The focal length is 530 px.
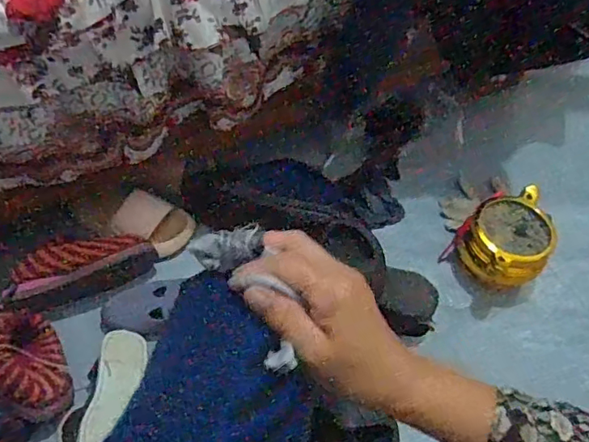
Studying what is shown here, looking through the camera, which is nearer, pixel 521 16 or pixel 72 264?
pixel 72 264

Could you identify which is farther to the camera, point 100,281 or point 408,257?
point 408,257

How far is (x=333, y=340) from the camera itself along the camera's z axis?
0.309 metres

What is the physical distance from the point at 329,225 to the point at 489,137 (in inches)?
16.01

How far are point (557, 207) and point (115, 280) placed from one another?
0.855m

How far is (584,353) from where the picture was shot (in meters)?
0.858

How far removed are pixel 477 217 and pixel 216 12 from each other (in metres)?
0.523

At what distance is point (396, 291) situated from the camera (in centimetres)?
86.9

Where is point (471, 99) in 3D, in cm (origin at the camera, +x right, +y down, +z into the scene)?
(36.1, -24.7, 108.0)

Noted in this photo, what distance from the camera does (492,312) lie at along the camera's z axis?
2.934 ft

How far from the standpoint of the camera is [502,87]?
1.094 m

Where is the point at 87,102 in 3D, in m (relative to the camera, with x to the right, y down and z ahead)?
(-0.270, -0.155, 0.682)

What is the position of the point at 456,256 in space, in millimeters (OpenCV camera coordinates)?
(285, 62, 929)

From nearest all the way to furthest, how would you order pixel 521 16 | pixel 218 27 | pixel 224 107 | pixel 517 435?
pixel 517 435 → pixel 218 27 → pixel 224 107 → pixel 521 16

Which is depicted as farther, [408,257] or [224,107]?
[408,257]

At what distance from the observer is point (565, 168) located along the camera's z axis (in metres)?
1.075

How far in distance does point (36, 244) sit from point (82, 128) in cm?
20.0

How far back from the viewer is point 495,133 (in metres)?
1.078

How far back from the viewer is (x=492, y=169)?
1056mm

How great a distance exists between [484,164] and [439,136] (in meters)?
0.103

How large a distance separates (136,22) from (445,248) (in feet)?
2.099

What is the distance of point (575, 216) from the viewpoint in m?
1.063

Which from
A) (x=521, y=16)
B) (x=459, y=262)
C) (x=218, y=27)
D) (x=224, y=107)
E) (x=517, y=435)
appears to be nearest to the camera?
(x=517, y=435)
